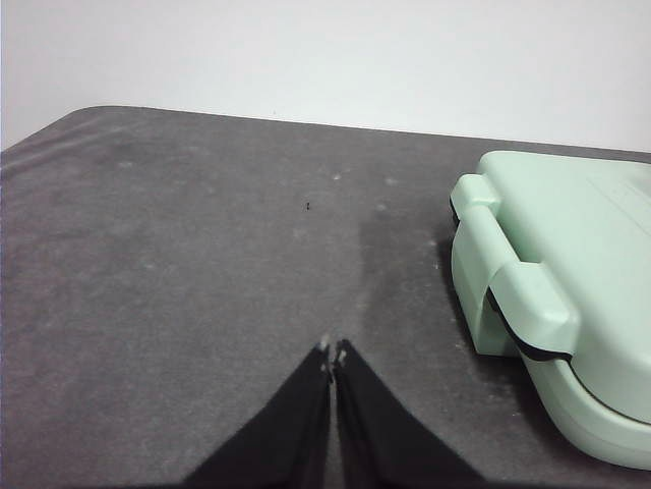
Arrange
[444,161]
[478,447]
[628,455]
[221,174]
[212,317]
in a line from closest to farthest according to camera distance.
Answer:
[628,455] < [478,447] < [212,317] < [221,174] < [444,161]

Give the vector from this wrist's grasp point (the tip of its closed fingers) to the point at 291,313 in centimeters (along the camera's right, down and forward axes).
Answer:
(-3.0, 1.8, 19.8)

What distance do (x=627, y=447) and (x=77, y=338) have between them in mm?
297

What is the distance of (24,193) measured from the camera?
435 millimetres

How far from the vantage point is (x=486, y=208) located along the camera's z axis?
32.0 cm

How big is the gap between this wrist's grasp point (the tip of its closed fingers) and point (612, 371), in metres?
0.138

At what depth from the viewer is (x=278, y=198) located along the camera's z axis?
18.56 inches

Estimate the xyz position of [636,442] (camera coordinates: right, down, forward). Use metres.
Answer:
(0.129, 0.084, 0.196)

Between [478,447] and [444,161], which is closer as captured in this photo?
[478,447]

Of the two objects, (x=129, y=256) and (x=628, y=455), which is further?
(x=129, y=256)

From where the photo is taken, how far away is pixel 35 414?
0.778 ft

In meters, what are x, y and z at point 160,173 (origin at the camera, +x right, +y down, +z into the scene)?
(-0.185, -0.076, 0.496)

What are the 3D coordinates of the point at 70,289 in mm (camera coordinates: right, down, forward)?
(-182, 31, 322)

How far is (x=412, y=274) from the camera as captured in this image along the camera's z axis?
373 millimetres

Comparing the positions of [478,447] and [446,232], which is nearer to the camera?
[478,447]

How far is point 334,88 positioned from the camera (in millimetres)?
670

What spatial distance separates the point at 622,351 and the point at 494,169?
0.630ft

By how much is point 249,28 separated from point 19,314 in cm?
48.1

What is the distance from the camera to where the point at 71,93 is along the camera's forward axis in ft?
2.197

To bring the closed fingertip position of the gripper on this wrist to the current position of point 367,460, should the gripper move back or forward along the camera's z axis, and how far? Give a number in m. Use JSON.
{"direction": "back", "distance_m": 0.050}

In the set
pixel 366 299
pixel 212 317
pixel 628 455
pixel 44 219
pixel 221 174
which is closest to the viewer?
pixel 628 455

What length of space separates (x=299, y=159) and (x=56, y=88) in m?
0.388

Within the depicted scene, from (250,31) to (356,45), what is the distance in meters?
0.145

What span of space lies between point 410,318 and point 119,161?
378mm

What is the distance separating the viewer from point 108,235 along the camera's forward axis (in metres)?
0.384

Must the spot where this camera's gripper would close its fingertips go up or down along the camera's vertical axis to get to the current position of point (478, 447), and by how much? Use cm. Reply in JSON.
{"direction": "down", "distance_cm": 7.6}

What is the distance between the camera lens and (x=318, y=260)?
379 millimetres
